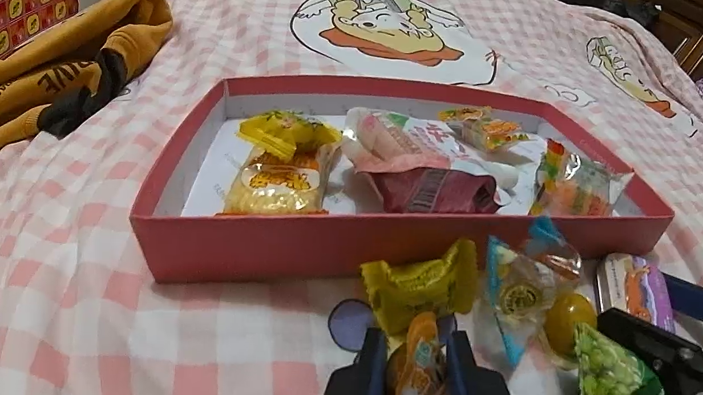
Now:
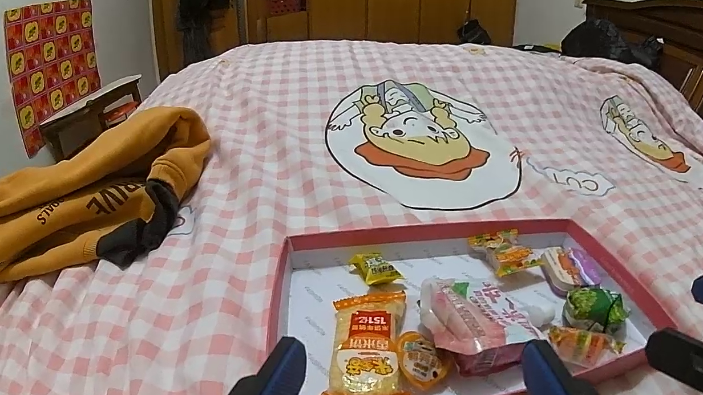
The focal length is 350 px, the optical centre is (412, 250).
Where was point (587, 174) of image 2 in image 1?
[567, 87]
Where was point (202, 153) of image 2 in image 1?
[161, 32]
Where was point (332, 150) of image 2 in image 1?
[296, 31]
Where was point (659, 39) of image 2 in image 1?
[657, 6]
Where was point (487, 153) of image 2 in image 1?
[461, 52]
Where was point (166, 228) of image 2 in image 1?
[109, 95]
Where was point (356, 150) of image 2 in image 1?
[321, 34]
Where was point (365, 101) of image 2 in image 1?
out of view
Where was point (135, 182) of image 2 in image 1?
[89, 60]
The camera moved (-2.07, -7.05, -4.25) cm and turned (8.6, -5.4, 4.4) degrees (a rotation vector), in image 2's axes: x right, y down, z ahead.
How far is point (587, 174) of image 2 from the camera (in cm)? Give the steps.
In image 1: (567, 87)
Lens distortion: too large to triangulate
Depth by eye ~ 47.7 cm
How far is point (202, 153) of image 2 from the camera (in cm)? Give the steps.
In image 1: (161, 32)
Lens distortion: too large to triangulate
Depth by eye ~ 39.1 cm
